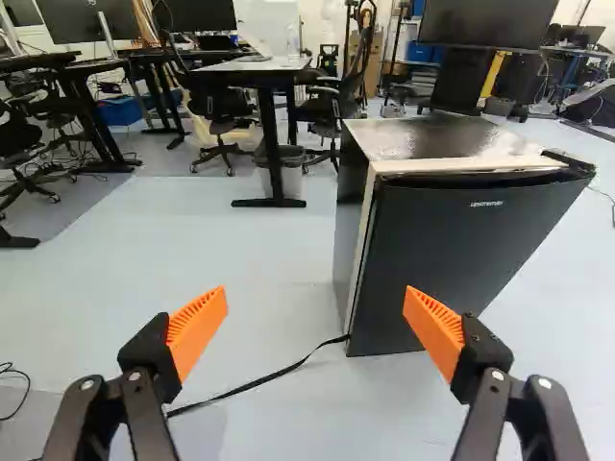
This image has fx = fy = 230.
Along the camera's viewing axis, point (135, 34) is 72 inches out.
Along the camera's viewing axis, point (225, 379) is 35 inches out.
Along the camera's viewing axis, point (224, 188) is 79 inches out.
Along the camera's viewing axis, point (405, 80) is 175 inches out.
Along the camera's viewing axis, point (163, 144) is 114 inches out.
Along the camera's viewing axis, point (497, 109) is 136 inches out.
